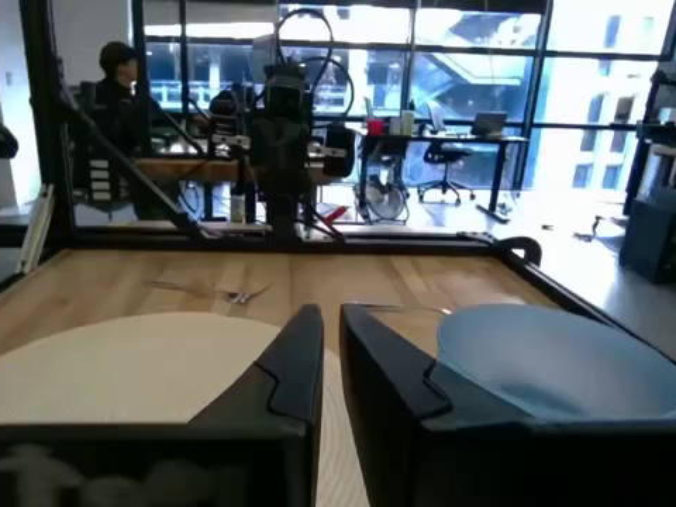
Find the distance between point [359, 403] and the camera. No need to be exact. 9 cm
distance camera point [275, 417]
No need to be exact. 6 cm
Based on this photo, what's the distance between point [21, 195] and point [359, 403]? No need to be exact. 423 cm
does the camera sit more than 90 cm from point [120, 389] nope
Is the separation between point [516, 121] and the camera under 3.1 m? nope
